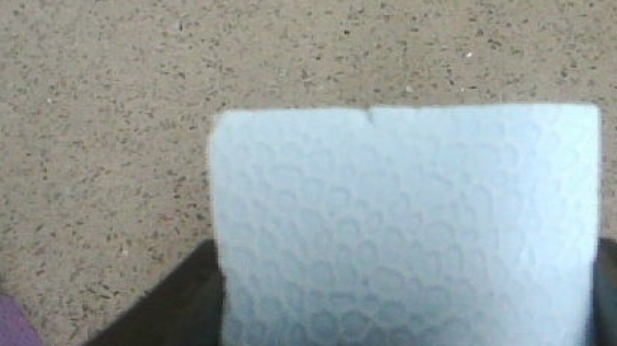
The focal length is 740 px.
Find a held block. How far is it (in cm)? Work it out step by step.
Position in the image: (402, 288)
Edge pixels: (223, 308), (592, 308)
Size in the image = 592 - 223 = 369 px
True size: about 5.1 cm
Depth = focal length * true size / size in the image = 740 * 5.1 / 369 = 10.2 cm
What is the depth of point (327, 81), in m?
0.293
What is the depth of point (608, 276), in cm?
10.1
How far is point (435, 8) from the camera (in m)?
0.300
